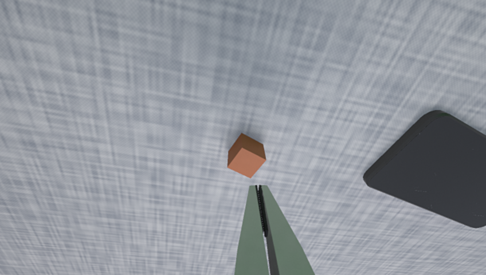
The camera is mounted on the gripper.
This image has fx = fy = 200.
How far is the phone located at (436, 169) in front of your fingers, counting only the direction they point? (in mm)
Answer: 35
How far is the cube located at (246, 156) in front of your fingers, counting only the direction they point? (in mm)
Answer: 29
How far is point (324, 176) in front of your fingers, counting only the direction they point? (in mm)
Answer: 44
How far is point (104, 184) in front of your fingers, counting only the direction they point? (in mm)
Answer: 48
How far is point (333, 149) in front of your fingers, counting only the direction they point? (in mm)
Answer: 46
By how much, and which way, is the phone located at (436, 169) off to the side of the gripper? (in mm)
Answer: right by 147
